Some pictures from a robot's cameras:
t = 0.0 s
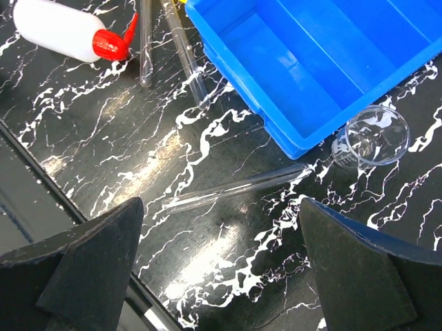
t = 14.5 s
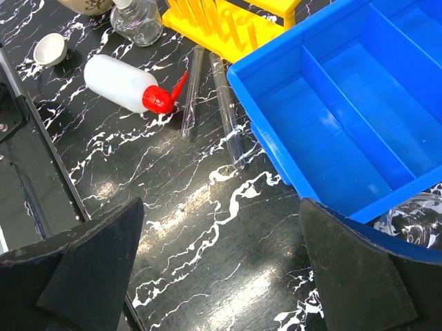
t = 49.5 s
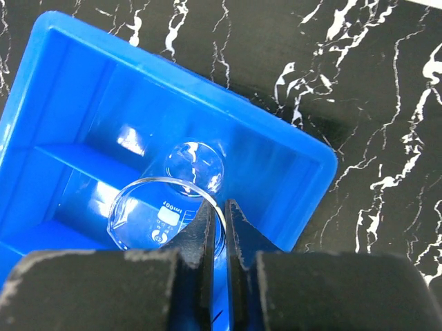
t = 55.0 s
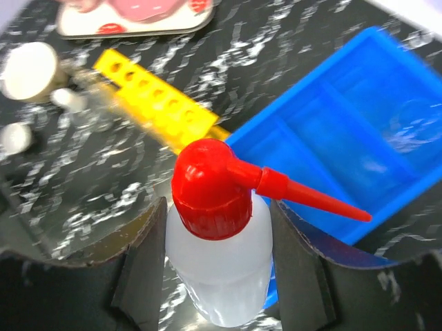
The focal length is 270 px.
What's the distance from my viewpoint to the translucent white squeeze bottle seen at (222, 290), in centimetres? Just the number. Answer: 13.2
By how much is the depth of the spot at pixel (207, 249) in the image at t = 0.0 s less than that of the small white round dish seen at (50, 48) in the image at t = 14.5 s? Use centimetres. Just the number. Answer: 15.9
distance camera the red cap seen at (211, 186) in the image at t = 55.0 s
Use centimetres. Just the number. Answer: 9.9
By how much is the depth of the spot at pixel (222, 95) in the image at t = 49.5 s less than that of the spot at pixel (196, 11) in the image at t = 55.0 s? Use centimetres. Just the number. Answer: 36.2
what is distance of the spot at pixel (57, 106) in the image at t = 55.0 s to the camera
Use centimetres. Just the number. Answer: 55.4
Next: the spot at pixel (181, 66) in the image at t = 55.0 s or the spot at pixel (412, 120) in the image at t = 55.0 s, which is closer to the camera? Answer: spot at pixel (412, 120) in the image at t = 55.0 s
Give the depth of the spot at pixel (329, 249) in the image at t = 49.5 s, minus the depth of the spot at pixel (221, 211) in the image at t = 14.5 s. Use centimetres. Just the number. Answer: -8.7
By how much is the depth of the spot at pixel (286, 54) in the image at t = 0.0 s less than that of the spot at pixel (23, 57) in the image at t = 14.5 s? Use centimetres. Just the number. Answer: 19.1
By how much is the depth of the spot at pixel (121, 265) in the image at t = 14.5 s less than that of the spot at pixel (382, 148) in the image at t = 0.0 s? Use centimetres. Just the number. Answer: 19.9
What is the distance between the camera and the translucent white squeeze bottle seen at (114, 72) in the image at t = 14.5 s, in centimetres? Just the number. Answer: 37.6
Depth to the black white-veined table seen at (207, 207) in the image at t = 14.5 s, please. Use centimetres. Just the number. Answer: 33.9
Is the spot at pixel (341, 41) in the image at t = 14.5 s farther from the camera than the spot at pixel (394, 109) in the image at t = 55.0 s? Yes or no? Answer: no
